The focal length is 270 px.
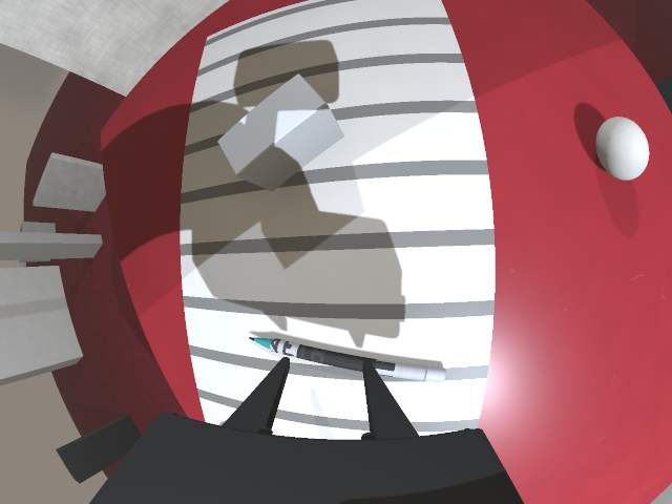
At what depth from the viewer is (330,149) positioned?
6.33 inches

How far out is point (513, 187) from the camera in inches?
5.30

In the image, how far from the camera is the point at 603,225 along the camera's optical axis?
11.7 centimetres

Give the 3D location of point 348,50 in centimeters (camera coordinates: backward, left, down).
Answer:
(-15.7, -0.9, -14.7)

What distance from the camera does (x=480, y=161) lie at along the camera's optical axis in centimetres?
13.9

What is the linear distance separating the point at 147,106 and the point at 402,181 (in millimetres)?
278

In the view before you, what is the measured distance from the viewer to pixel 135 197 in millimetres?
210

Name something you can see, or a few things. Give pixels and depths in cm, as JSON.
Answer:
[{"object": "block", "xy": [280, 134], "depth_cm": 12.2}, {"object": "ball", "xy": [613, 149], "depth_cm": 9.0}, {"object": "pen", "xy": [353, 360], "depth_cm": 15.0}]

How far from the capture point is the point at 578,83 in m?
0.115

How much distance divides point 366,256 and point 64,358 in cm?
267.0

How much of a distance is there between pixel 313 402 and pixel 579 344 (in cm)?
19.2

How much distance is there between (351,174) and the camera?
0.158 meters

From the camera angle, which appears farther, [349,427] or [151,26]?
[151,26]

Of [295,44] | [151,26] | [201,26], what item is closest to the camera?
[295,44]

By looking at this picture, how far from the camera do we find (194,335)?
0.189 meters

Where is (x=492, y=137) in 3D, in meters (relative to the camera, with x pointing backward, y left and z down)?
(-0.137, -0.098, -0.072)

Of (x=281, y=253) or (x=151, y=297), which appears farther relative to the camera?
(x=151, y=297)

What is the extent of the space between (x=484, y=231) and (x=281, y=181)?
5.05 inches
